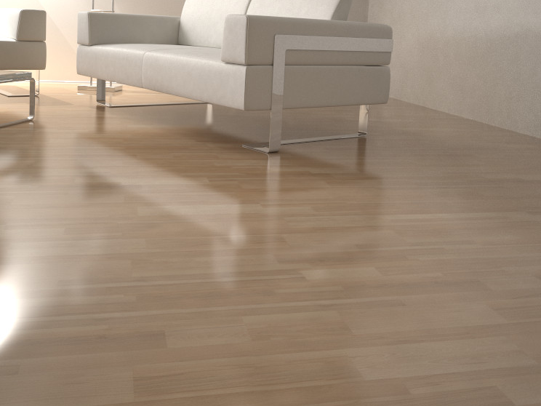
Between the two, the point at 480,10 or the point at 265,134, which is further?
the point at 480,10

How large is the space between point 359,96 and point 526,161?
2.58 feet

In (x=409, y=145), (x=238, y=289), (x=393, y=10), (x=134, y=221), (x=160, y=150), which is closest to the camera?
(x=238, y=289)

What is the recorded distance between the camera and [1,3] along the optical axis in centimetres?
496

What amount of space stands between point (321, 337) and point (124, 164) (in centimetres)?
143

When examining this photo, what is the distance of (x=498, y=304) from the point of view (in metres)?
1.33

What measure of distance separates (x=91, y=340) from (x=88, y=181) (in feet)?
3.56

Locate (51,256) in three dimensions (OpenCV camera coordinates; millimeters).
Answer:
(-486, 115, 1458)

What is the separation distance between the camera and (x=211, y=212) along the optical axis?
1.84 m

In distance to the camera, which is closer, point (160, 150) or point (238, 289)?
point (238, 289)

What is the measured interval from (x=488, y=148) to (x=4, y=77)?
235 centimetres

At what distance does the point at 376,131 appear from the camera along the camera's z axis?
3.45m

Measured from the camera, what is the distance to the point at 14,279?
1.33 metres

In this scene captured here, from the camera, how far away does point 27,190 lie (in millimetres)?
1970

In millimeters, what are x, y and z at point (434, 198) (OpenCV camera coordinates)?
(537, -17, 2115)

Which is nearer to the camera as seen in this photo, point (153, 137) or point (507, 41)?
point (153, 137)

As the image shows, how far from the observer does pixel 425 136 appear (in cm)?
336

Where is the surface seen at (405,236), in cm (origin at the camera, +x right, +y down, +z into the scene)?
(36, 8, 172)

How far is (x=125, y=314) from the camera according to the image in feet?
3.95

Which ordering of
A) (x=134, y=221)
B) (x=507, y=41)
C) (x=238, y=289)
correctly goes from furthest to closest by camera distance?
(x=507, y=41) → (x=134, y=221) → (x=238, y=289)

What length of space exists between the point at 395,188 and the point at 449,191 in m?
0.19

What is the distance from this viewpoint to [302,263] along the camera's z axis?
149 centimetres

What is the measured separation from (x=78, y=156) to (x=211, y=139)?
693 mm
